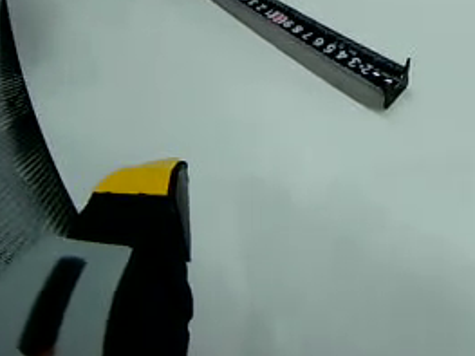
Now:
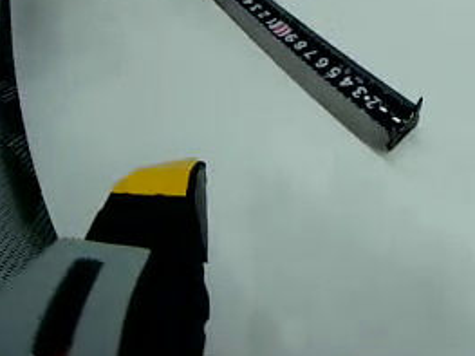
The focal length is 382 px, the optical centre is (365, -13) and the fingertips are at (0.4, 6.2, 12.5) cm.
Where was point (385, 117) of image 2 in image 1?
[378, 80]
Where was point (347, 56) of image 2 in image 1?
[339, 34]
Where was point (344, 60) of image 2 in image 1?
[337, 37]
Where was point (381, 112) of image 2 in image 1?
[375, 76]
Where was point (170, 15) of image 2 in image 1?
[168, 19]
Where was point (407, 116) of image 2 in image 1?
[398, 77]
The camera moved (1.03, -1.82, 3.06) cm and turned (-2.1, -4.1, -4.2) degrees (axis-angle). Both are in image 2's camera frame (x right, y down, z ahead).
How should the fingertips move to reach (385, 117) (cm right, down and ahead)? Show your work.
Match in image 1: (378, 80)
Lens distortion: too large to triangulate
Estimated depth ≈ 18.1 cm
Right of the camera ≈ 1.0 cm
Down from the camera ≈ 6.4 cm
From the fingertips = (right, down, depth) - fingertips = (1.0, 6.4, 18.1) - (0.4, 6.2, 12.5) = (0.6, 0.2, 5.6) cm
Between the fingers? no
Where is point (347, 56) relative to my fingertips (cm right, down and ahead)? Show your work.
Match in image 1: (339, 34)
Lens distortion: small
With the camera's turn undone = (339, 34) rotated by (2.1, 4.1, 4.2) degrees = (364, 19)
Parallax in y = 19 - 56 = -37 px
Pixels from centre = 19 - (-13) = 32 px
Depth = (focal length · move down - pixels from centre · move ahead) / parallax = (382 · (-1.82) - 32 · 3.06) / (-37) = (-695.24 - 97.92) / (-37) = -793.16 / (-37) = 21.4 cm
Right of the camera = (x - centre x) · depth / focal length = (347 - 365) · 21.4 / 382 = -1.0 cm
Down from the camera = (y - centre y) · depth / focal length = (56 - (-13)) · 21.4 / 382 = 3.9 cm
From the fingertips = (right, down, depth) - fingertips = (-1.0, 3.9, 21.4) - (0.4, 6.2, 12.5) = (-1.4, -2.3, 8.9) cm
Between the fingers? no
